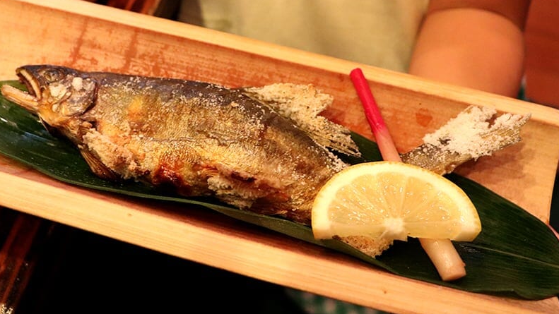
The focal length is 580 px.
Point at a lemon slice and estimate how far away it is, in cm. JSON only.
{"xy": [392, 204], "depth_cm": 22.0}
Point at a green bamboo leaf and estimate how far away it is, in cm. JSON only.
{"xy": [485, 257], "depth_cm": 23.1}
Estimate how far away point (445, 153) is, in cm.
24.2
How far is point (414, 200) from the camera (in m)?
0.22
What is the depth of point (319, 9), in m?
0.34
